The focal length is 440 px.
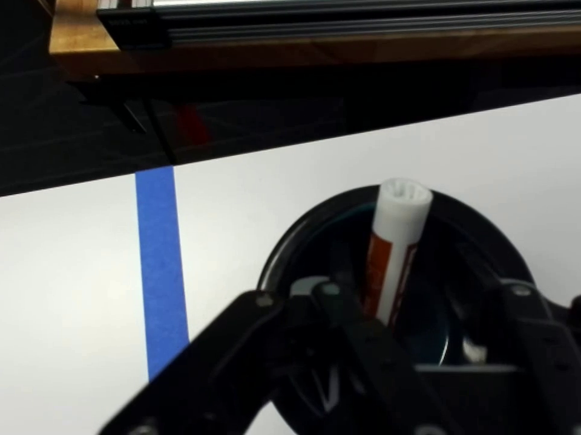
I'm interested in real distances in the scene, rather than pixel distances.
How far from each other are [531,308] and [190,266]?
0.19 meters

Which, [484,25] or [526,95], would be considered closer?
[484,25]

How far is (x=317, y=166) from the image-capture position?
273mm

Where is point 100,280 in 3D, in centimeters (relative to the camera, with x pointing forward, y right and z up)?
(26.5, -11.0, -3.6)

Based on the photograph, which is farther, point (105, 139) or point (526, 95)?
point (105, 139)

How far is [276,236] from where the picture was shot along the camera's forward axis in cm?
26.3

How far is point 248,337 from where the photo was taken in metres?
0.10

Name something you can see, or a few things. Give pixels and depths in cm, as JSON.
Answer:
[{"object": "marker", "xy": [393, 254], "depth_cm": 16.1}]

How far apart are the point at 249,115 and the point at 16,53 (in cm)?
68.4

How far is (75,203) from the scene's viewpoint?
0.28 meters

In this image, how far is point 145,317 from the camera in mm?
257

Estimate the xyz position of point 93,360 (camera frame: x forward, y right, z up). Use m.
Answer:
(0.253, -0.109, -0.079)

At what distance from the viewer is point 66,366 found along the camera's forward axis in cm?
25.3

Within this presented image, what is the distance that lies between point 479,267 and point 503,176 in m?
0.15

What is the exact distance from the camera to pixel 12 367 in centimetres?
25.5

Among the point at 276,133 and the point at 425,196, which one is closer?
the point at 425,196

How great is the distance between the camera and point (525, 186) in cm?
25.9

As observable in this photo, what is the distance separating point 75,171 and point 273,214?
1.03 m
